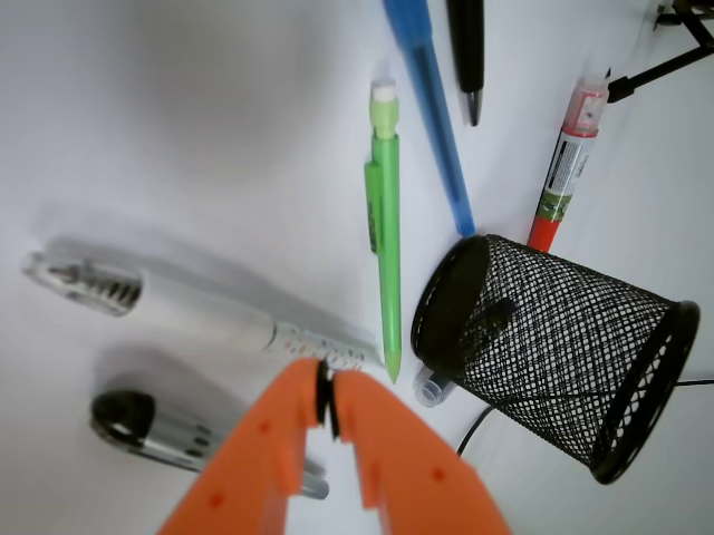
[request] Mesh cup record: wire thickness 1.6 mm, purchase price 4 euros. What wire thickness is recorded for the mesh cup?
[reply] 1.6 mm
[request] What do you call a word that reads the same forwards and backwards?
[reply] A palindrome
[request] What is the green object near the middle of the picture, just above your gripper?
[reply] A mechanical pencil
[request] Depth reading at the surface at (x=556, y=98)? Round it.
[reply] 23 cm
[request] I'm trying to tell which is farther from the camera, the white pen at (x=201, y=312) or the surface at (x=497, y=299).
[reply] The surface at (x=497, y=299)
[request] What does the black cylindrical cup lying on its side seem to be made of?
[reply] It seems to be made of metal wire mesh.
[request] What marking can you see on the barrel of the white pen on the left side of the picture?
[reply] It has rows of small dark dots on part of its barrel.
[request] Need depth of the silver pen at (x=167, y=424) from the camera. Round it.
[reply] 9 cm
